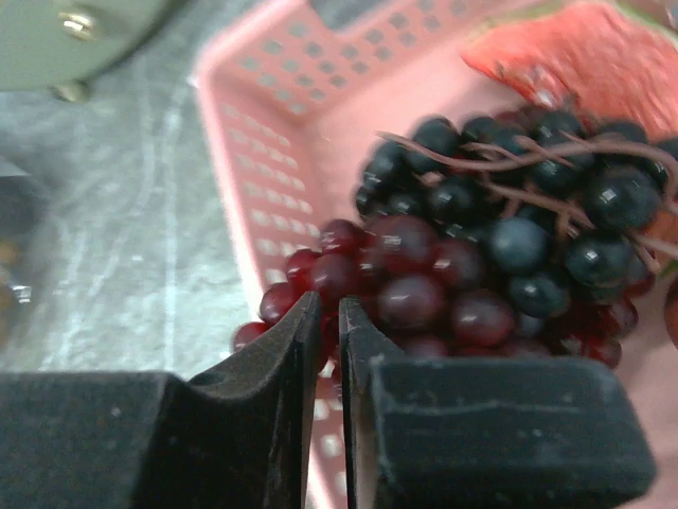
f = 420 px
lateral gap from the jaws to the pink basket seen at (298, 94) ... left: 2.5 cm
end effector approach distance the pink basket ... 13.5 cm
